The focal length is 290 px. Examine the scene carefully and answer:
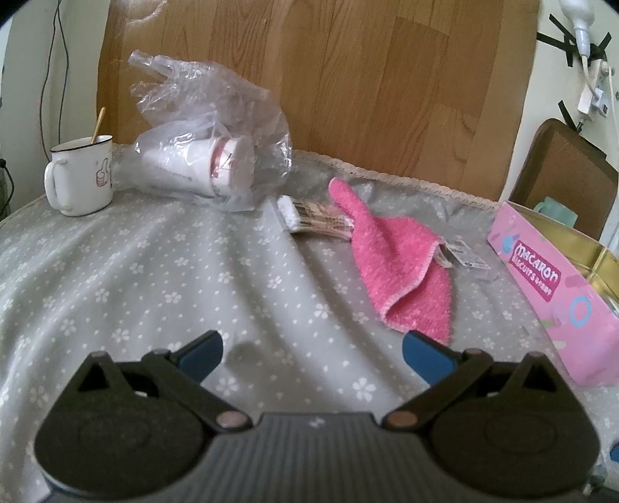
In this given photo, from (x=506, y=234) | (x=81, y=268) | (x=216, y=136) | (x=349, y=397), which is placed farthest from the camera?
(x=506, y=234)

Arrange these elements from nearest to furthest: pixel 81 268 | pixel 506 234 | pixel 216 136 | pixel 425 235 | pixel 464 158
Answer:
pixel 81 268
pixel 425 235
pixel 216 136
pixel 506 234
pixel 464 158

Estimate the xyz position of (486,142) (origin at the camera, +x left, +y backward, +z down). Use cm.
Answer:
(-28.2, -38.8, -20.4)

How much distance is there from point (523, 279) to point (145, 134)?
49.8 cm

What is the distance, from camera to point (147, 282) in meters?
0.181

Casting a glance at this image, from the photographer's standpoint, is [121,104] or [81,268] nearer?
[81,268]

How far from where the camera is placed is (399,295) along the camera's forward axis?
0.200 m

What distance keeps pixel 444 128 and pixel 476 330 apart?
327mm

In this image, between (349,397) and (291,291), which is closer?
(349,397)

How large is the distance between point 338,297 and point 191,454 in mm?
172

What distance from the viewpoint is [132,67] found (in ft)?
1.012

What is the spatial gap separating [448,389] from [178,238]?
24.0cm

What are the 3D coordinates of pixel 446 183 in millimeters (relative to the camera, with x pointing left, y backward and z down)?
(-215, -434, -137)

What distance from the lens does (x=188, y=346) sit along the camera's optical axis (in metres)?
0.105

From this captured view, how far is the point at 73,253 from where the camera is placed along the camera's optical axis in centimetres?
18.3

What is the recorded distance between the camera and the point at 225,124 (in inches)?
12.41

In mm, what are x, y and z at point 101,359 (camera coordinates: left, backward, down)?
(71, -72, 31)

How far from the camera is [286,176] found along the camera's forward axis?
35.1cm

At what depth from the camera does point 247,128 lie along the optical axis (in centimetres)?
32.7

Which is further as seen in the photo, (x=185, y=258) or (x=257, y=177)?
(x=257, y=177)

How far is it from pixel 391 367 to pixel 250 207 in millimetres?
217

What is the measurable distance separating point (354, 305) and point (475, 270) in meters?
0.172

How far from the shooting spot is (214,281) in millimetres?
194
